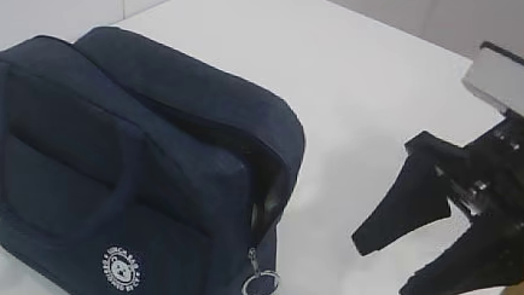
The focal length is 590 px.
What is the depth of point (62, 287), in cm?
49.5
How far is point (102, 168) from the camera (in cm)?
39.1
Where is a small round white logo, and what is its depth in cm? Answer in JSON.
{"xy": [122, 269], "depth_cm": 43.0}
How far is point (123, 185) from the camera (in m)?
0.382
